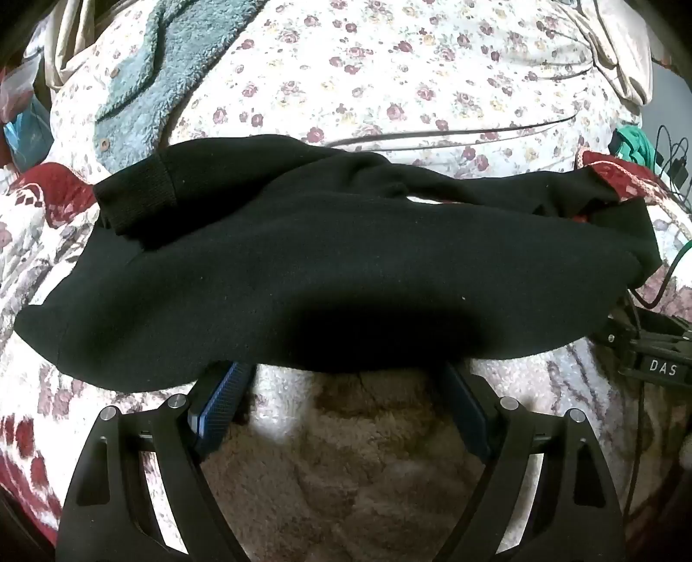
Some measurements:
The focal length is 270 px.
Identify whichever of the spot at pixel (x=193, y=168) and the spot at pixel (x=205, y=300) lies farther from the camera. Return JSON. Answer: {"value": "spot at pixel (x=193, y=168)"}
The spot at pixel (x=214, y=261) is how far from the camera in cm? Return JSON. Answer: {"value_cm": 12.3}
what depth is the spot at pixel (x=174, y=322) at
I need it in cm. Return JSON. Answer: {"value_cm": 10.5}
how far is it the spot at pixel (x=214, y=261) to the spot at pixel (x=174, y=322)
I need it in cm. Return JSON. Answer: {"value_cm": 3.7}
